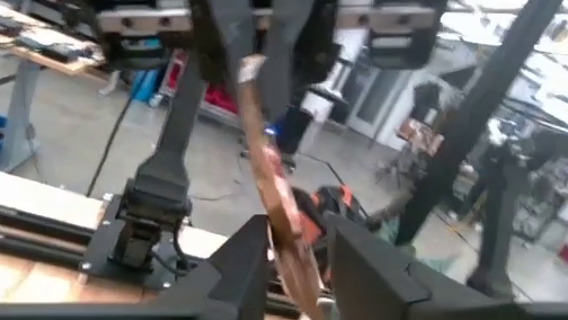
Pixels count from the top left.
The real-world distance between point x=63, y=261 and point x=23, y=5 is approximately 4.24 m.
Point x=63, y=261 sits 0.46 m from the camera.
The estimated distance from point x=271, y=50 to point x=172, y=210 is 0.36 m.
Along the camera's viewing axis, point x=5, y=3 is 3.56 m out.
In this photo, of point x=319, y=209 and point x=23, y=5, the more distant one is point x=23, y=5.
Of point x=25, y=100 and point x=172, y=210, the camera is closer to point x=172, y=210.
